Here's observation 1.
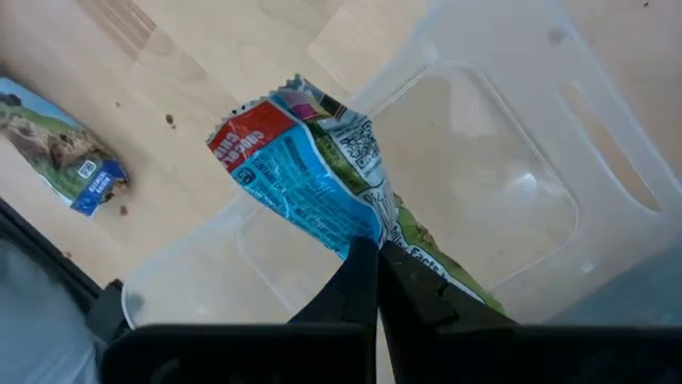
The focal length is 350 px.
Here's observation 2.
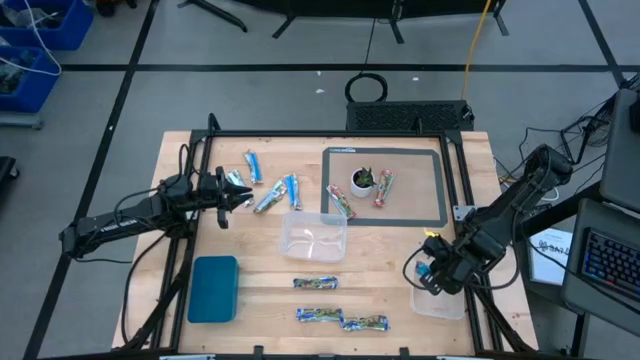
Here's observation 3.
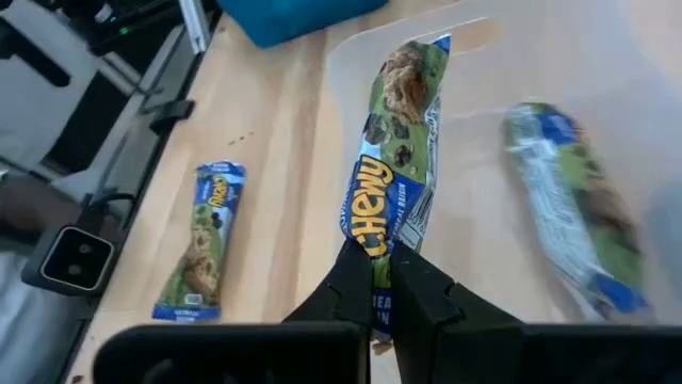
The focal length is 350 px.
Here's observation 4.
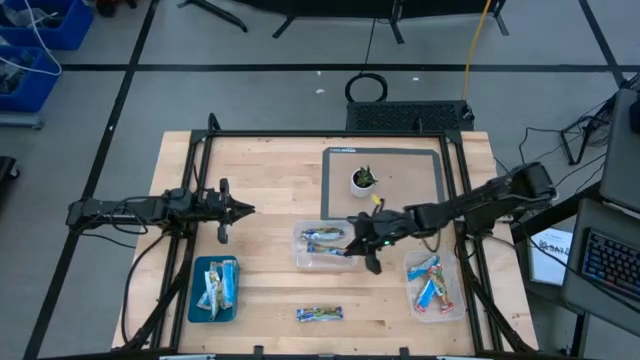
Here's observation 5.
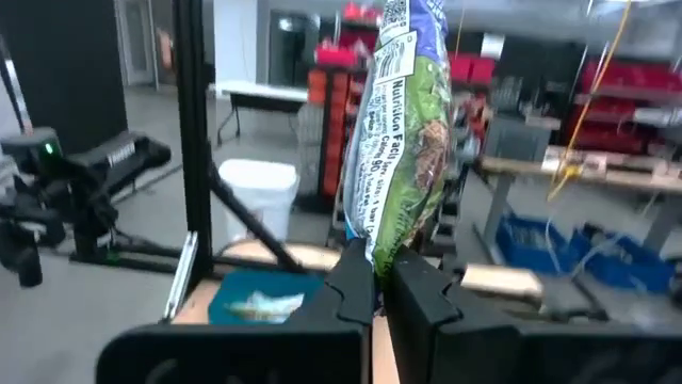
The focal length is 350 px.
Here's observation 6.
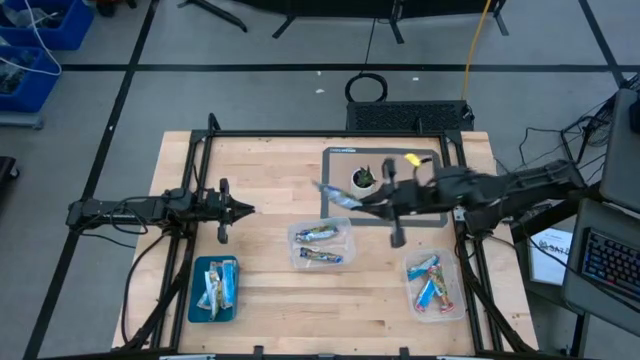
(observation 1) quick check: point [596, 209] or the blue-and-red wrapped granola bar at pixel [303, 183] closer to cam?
The blue-and-red wrapped granola bar at pixel [303, 183] is closer to the camera.
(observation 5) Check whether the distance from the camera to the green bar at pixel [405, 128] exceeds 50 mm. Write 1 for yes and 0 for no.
1
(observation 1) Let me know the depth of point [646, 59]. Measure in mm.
Roughly 156 mm from the viewpoint.
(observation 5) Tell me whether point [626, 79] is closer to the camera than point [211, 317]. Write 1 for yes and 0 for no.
0
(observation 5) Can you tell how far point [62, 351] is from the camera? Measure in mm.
I'd estimate 1436 mm.
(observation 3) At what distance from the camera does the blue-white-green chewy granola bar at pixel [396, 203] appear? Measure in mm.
The blue-white-green chewy granola bar at pixel [396, 203] sits about 102 mm away.
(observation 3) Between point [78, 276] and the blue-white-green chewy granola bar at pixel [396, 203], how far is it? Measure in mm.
About 291 mm.
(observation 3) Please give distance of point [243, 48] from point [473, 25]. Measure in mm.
Roughly 276 mm in a straight line.
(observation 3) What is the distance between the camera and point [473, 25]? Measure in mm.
298 mm or so.
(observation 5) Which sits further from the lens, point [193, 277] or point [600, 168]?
That would be point [600, 168].
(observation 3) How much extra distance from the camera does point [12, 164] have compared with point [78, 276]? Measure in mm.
1351 mm more distance.
